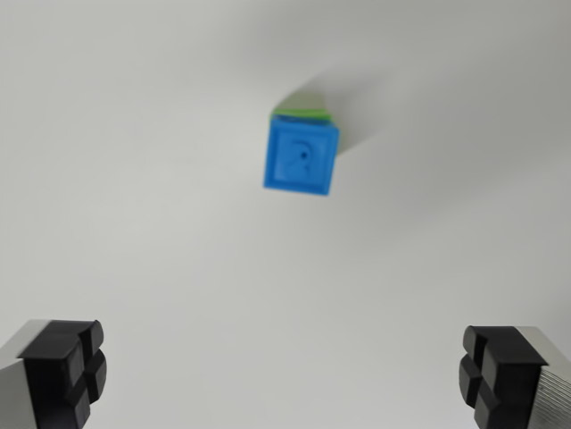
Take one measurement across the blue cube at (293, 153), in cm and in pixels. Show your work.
Physical span: about 5.2 cm
Edge pixels: (268, 150), (334, 158)
Span in pixels = sqrt((334 - 268)^2 + (158 - 150)^2) = 66 px
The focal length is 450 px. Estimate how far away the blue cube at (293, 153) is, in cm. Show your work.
Depth = focal length * physical span / span in pixels = 450 * 5.2 / 66 = 35.5 cm
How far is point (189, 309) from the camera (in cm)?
50.9
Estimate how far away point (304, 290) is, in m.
0.500
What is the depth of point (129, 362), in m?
0.532
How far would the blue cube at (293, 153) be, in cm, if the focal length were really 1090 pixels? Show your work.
Depth = focal length * physical span / span in pixels = 1090 * 5.2 / 66 = 85.9 cm
